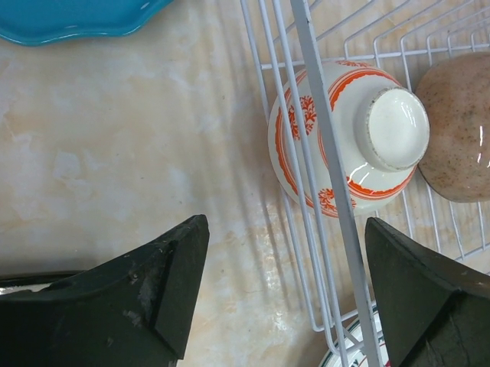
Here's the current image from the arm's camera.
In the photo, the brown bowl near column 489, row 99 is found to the right of the gripper.
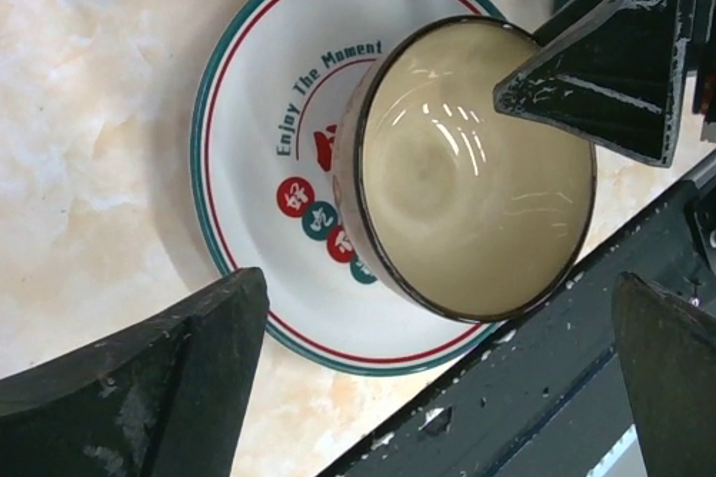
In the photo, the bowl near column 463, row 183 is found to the right of the gripper.
